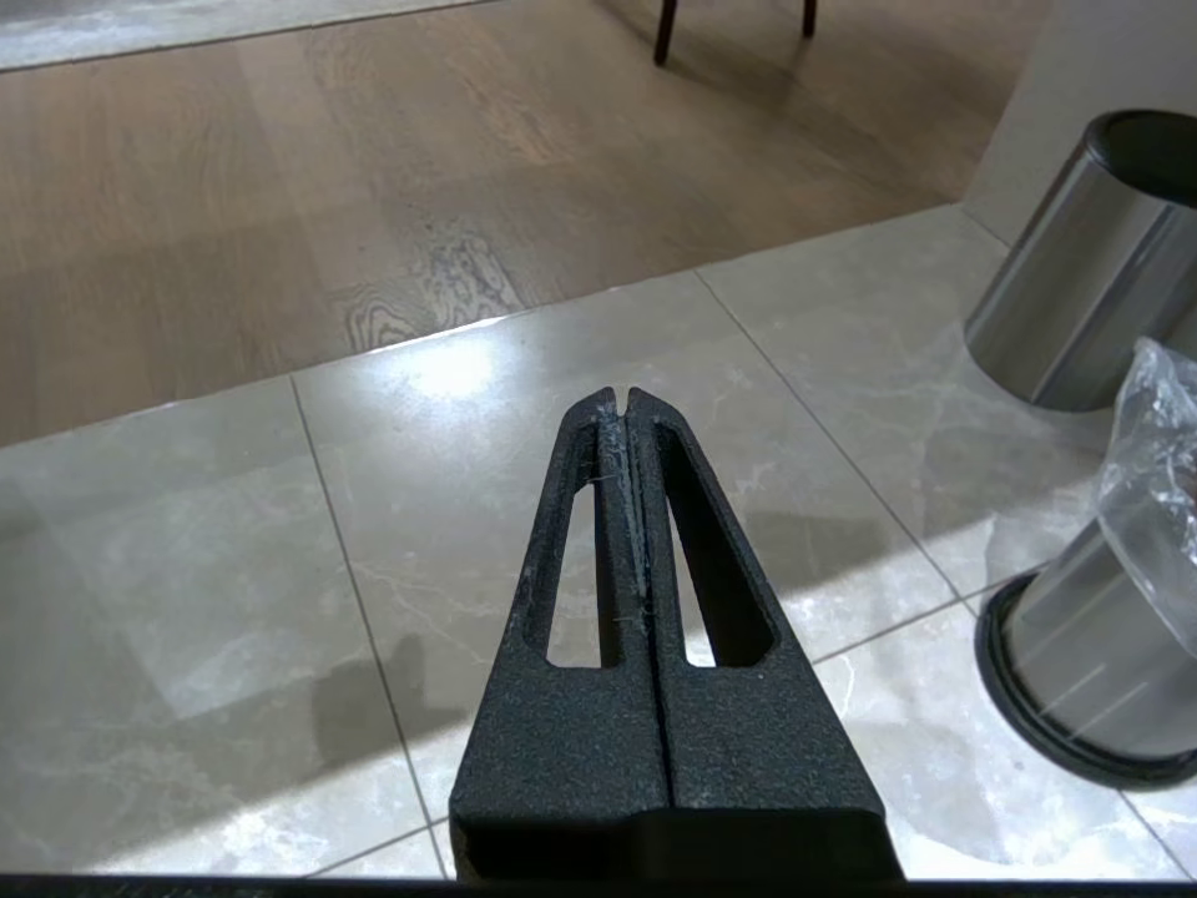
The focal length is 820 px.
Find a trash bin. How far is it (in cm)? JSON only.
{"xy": [1163, 191], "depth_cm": 86.1}
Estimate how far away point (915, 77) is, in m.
1.769
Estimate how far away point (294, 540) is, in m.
0.925
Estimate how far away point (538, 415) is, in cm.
105.9
